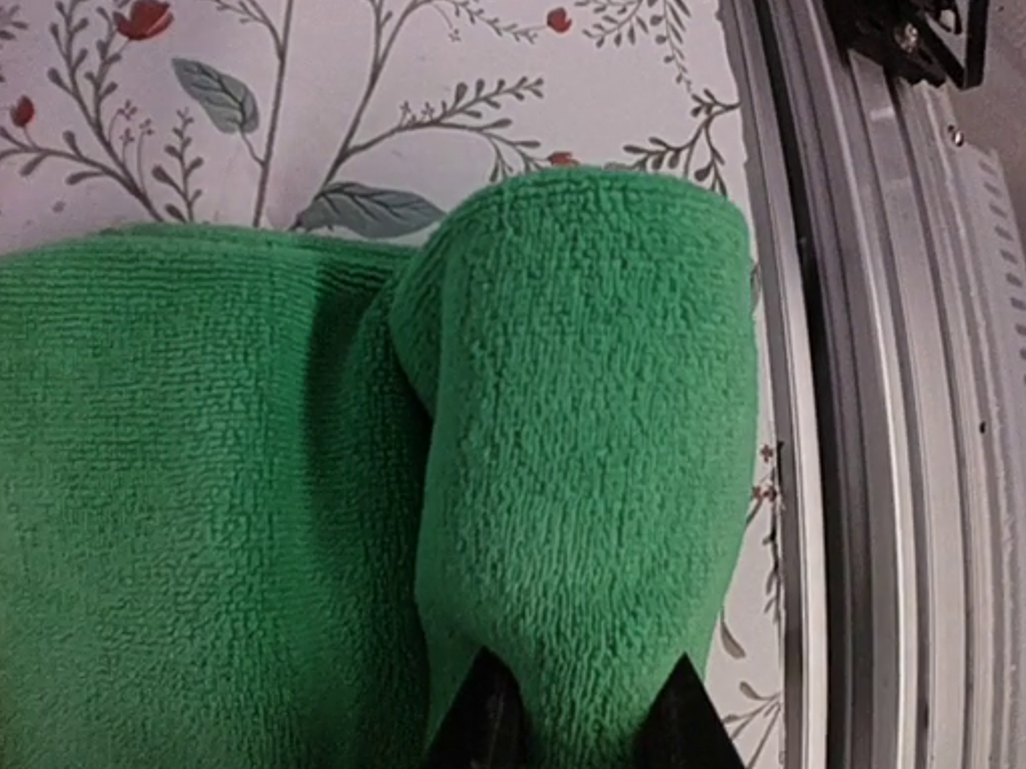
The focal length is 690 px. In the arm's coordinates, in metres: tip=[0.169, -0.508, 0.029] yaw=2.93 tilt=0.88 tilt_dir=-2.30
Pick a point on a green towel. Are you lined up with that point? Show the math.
Green towel: at (184, 496)
Going straight down, the gripper lands at: (581, 669)
Error right in the image ≈ -0.057 m
Error up in the image ≈ 0.024 m
Image right, in the arm's axes = (cos(yaw), sin(yaw)) = (cos(2.93), sin(2.93)) = (-0.978, 0.210)
Image up, in the arm's axes = (-sin(yaw), cos(yaw)) = (-0.210, -0.978)
Move = error right × image right + error up × image up = -0.057 × (-0.978, 0.210) + 0.024 × (-0.210, -0.978) = (0.051, -0.035) m
Target = tip + move = (0.169, -0.508) + (0.051, -0.035) = (0.220, -0.543) m
Distance to move = √(0.051² + (-0.035)²) = 0.062 m
Lined up (within 0.02 m)? 0.062 ≥ 0.02, so no
